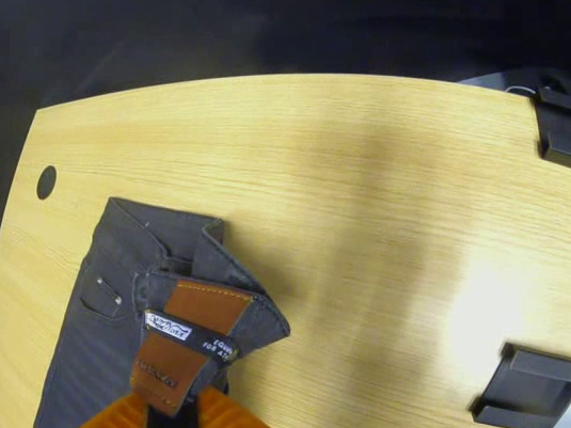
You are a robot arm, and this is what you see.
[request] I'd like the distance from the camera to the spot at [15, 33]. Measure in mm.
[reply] Roughly 353 mm.
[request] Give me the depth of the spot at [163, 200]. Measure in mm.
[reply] Its depth is about 306 mm.
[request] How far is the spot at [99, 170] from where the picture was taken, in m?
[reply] It's 0.354 m away.
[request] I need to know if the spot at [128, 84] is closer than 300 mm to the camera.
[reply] Nope.
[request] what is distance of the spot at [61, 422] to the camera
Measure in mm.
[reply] Somewhere near 269 mm.
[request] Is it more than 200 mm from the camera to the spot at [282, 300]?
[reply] Yep.
